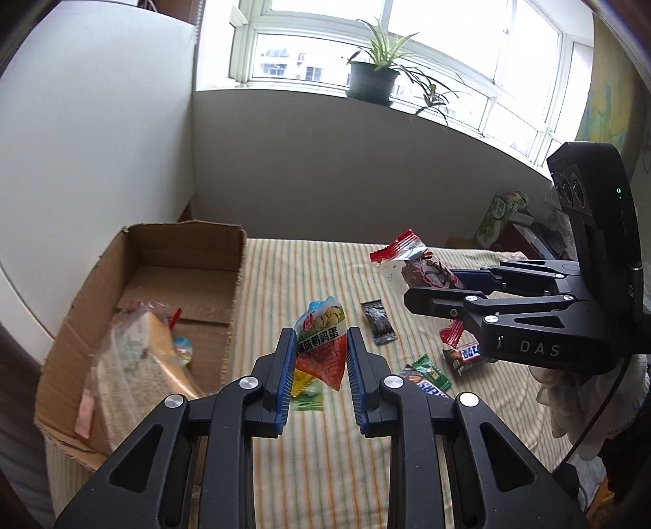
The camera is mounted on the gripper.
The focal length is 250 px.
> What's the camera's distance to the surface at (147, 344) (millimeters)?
The camera is 138 mm from the surface at (147, 344).
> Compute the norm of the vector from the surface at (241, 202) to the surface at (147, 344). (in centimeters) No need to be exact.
That's roughly 66 cm.
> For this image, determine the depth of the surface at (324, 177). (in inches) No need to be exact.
Maybe 28 in.
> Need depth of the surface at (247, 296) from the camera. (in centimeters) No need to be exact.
It's 27 cm away.
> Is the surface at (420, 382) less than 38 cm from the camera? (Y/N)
Y
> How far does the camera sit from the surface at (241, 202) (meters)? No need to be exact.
It's roughly 0.73 m from the lens.
